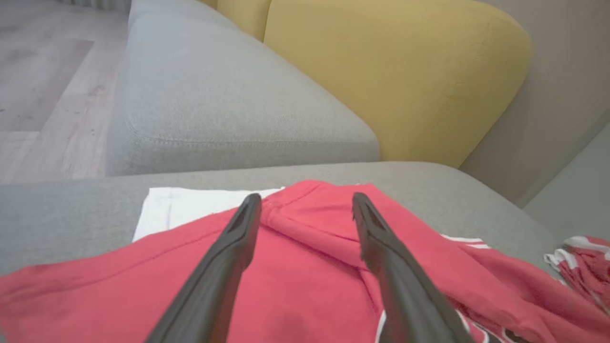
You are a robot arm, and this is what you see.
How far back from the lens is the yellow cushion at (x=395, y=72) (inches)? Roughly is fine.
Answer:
23 inches.
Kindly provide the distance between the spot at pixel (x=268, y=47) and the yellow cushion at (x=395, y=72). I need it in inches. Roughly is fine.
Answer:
29 inches.
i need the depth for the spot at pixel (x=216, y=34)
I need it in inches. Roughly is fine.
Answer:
38 inches.
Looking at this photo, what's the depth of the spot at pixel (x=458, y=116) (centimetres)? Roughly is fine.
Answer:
57 centimetres.
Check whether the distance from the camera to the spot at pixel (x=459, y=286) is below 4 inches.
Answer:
No.
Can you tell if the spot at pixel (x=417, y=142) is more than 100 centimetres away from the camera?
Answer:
No.
